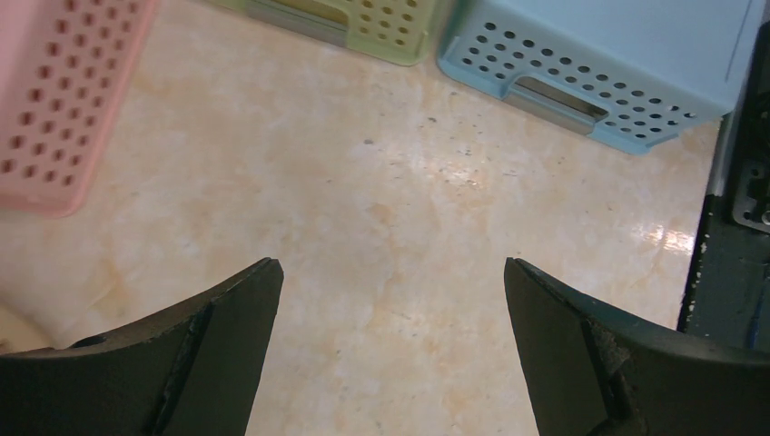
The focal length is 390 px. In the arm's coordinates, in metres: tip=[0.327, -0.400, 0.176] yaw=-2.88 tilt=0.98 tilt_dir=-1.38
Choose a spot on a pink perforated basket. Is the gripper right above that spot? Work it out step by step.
Pink perforated basket: pixel (71, 40)
Where the gripper would land: (370, 264)
Gap right in the picture ≈ -0.191 m
Gap up in the picture ≈ 0.138 m
Picture right, in the arm's axes = (cos(yaw), sin(yaw)) = (cos(-2.88), sin(-2.88)) = (-0.966, -0.259)
Picture up, in the arm's axes = (-sin(yaw), cos(yaw)) = (0.259, -0.966)
Move = gap right * picture right + gap up * picture up = -0.191 * (-0.966, -0.259) + 0.138 * (0.259, -0.966) = (0.220, -0.084) m
New position = tip + move = (0.327, -0.400) + (0.220, -0.084) = (0.547, -0.484) m
Length of the move = sqrt(0.220^2 + (-0.084)^2) = 0.235 m
Lined up (within 0.02 m)? 0.235 >= 0.02, so no
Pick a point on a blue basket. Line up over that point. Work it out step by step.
Blue basket: pixel (624, 68)
Where the gripper would land: (370, 264)
Gap right in the picture ≈ 0.166 m
Gap up in the picture ≈ 0.132 m
Picture right, in the arm's axes = (cos(yaw), sin(yaw)) = (cos(-2.88), sin(-2.88)) = (-0.966, -0.259)
Picture up, in the arm's axes = (-sin(yaw), cos(yaw)) = (0.259, -0.966)
Move = gap right * picture right + gap up * picture up = 0.166 * (-0.966, -0.259) + 0.132 * (0.259, -0.966) = (-0.126, -0.171) m
New position = tip + move = (0.327, -0.400) + (-0.126, -0.171) = (0.201, -0.571) m
Length of the move = sqrt((-0.126)^2 + (-0.171)^2) = 0.212 m
Already lined up (within 0.02 m)? 0.212 >= 0.02, so no
